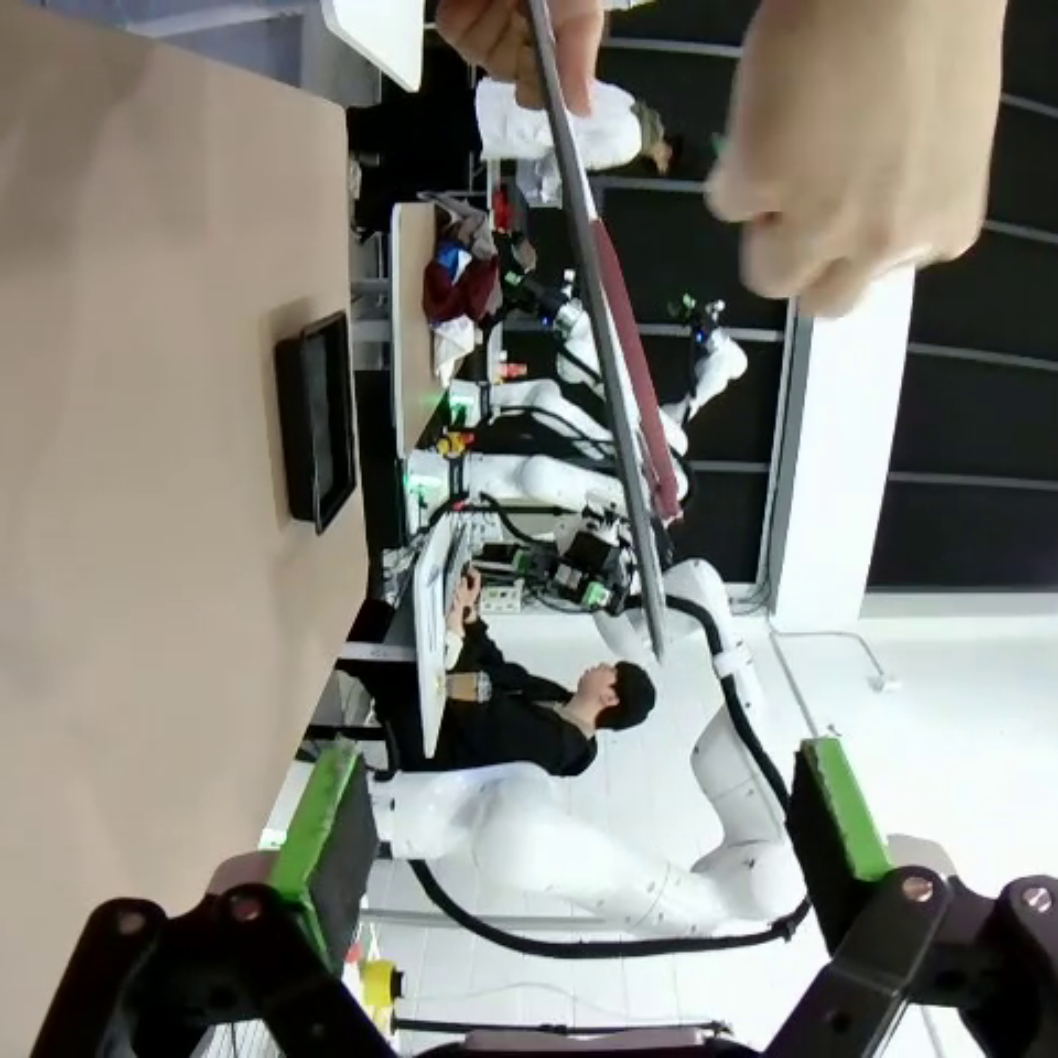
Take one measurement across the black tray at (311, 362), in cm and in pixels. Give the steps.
Physical size ≈ 18.1 cm
Edges: (310, 327), (325, 527)
Size in the image = √((325 − 310)² + (527 − 327)²) = 201 px
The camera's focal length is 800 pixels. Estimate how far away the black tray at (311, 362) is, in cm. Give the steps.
Distance = focal length × physical size ÷ size in the image = 800 × 18.1 ÷ 201 = 72.0 cm
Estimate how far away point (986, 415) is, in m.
4.962
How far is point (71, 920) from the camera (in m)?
0.304
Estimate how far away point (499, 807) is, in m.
0.911
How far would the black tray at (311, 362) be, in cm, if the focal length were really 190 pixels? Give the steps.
Distance = focal length × physical size ÷ size in the image = 190 × 18.1 ÷ 201 = 17.1 cm
